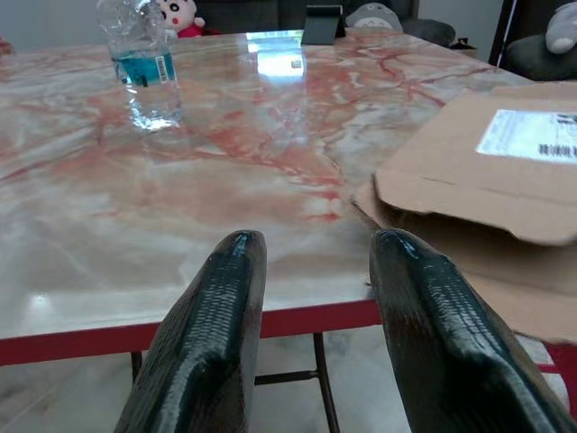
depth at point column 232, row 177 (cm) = 26.8
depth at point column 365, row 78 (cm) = 47.7
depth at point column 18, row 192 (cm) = 26.3
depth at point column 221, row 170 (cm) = 27.7
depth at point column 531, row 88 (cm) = 35.8
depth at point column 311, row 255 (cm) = 19.2
